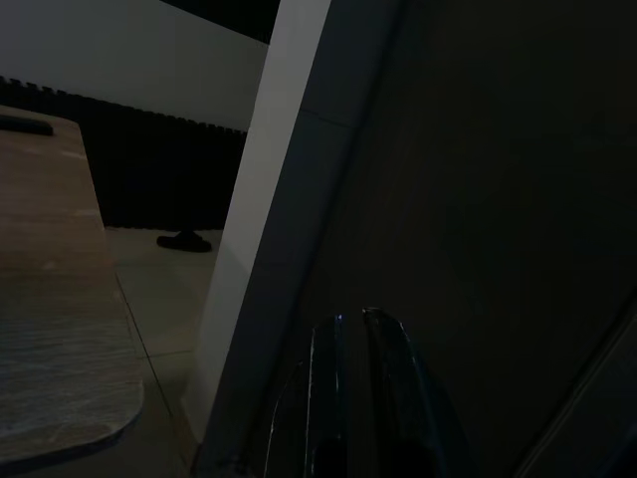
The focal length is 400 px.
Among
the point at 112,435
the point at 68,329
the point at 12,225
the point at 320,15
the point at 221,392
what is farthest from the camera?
the point at 221,392

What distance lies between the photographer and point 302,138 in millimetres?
617

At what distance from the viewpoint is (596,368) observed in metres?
0.360

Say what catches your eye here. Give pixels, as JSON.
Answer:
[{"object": "dark fridge", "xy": [478, 198]}]

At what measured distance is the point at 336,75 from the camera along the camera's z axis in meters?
0.593

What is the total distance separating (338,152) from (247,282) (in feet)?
0.913

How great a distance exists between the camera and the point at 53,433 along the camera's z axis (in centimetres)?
18.0

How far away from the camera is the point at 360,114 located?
0.645m

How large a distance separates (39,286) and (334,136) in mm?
471

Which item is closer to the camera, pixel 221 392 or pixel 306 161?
pixel 306 161

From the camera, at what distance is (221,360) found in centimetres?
78.6

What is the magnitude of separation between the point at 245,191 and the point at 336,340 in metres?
0.654

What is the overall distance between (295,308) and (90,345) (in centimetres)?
56.2

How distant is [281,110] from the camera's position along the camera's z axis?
2.069 feet

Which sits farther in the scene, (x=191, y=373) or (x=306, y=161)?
(x=191, y=373)

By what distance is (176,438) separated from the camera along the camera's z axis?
0.876 m

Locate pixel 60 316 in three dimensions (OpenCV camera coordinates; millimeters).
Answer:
(-164, 51, 255)

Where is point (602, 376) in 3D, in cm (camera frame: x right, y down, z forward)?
(25.6, 12.6, 35.4)
